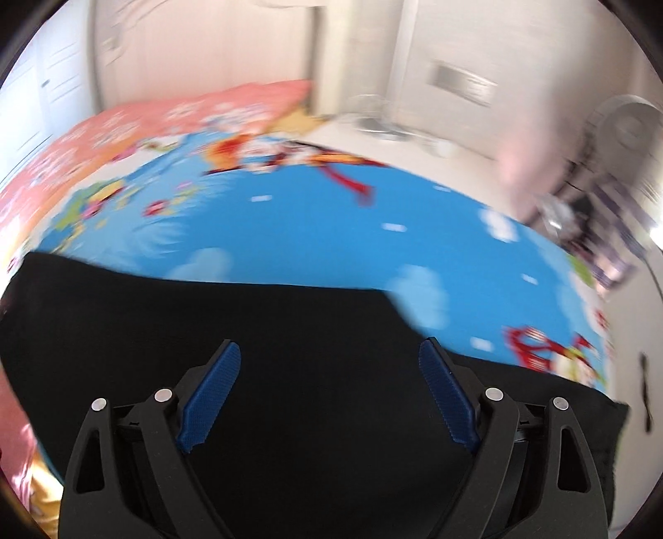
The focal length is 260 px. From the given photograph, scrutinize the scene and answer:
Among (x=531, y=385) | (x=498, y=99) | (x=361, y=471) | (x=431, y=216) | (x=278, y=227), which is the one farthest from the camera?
(x=498, y=99)

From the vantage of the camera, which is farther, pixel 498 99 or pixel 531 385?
pixel 498 99

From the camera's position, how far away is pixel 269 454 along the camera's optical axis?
13.0cm

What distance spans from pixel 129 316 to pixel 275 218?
0.188 m

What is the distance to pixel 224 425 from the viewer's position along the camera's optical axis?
0.138 m

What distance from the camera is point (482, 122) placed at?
557 millimetres

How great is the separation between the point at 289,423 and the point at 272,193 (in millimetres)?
265

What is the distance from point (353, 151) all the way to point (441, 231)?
300mm

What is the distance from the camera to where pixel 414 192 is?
13.55 inches

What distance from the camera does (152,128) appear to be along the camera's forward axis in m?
0.519

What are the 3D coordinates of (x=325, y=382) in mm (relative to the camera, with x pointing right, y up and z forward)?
(-6, -71, 159)

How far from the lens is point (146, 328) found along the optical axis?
173 millimetres

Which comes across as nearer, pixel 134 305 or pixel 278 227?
pixel 134 305

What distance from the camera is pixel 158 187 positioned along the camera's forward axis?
0.313 m

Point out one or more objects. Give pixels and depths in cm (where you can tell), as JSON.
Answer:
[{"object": "waistband", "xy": [609, 419]}, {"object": "fan", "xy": [630, 125]}, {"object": "pants", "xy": [290, 324], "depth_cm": 18.3}, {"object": "white cabinet", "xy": [638, 373]}]

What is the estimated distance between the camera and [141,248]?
9.18 inches

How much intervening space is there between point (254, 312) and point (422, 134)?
27.62 inches

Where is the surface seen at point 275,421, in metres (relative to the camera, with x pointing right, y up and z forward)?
(-0.038, -0.095, 0.143)
